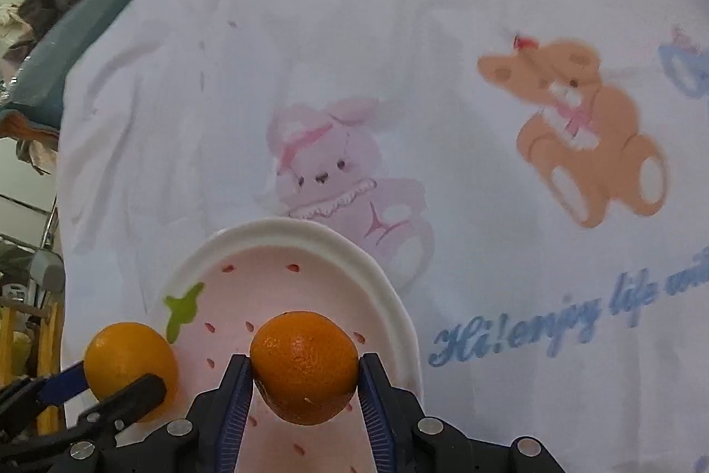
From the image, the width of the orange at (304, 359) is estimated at 0.039 m.
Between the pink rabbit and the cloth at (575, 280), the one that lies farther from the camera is the pink rabbit.
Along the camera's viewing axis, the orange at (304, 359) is 0.113 m out.
